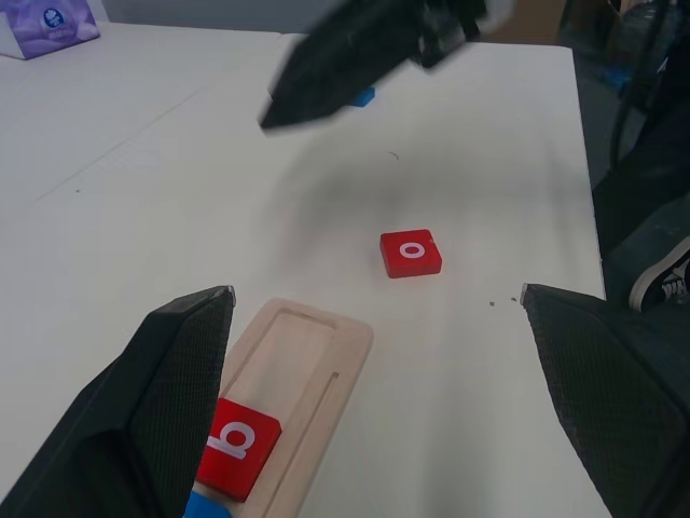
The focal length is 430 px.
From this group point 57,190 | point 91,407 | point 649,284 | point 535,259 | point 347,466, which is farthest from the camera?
point 649,284

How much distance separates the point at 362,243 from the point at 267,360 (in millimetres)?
95

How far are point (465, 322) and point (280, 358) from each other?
9.3 cm

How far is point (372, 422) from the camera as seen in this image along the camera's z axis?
0.577 feet

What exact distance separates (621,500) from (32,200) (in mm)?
373

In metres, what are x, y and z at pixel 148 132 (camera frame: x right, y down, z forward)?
(-0.177, -0.116, 0.379)

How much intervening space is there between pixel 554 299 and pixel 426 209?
194 mm

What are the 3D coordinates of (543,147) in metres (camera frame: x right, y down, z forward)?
(0.158, -0.090, 0.337)

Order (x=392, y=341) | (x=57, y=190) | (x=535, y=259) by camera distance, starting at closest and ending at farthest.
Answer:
1. (x=392, y=341)
2. (x=535, y=259)
3. (x=57, y=190)

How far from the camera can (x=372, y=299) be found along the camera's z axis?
0.740 ft

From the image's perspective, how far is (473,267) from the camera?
0.241 m

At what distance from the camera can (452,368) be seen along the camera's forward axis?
0.636ft

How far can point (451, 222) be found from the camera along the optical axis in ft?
0.887

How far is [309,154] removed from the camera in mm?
335

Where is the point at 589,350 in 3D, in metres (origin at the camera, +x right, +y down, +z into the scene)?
(0.045, 0.016, 0.077)

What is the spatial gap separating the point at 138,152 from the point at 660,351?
1.240 ft

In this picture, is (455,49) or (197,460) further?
(455,49)

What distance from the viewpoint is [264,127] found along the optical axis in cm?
18.4

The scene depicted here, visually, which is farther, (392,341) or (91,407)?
(392,341)

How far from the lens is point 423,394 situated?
0.606 ft

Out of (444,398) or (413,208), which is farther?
(413,208)

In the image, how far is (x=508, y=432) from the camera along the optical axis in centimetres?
17.1

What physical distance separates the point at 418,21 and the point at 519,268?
14.3cm
